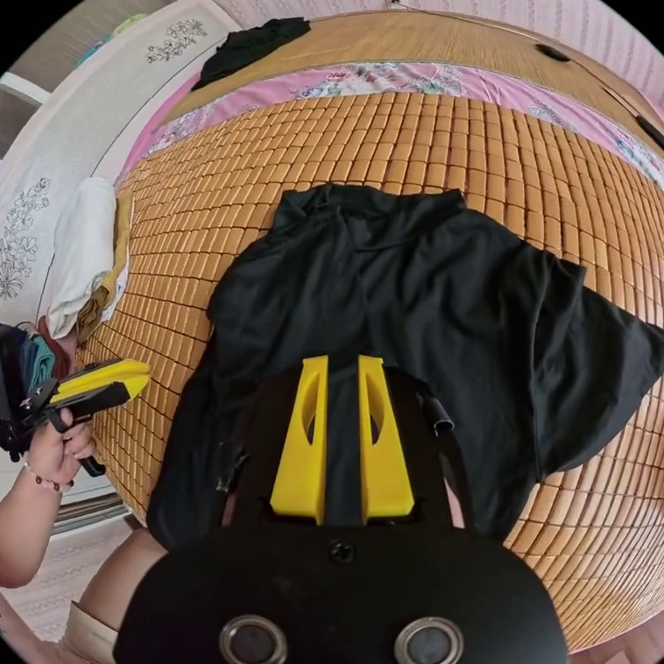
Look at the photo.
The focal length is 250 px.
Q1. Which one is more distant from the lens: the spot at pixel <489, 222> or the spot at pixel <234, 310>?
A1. The spot at pixel <234, 310>

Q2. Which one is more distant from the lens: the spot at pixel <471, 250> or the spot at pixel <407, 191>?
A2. The spot at pixel <407, 191>

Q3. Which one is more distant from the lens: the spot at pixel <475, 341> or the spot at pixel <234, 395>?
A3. The spot at pixel <234, 395>

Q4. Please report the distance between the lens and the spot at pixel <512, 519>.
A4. 0.187m

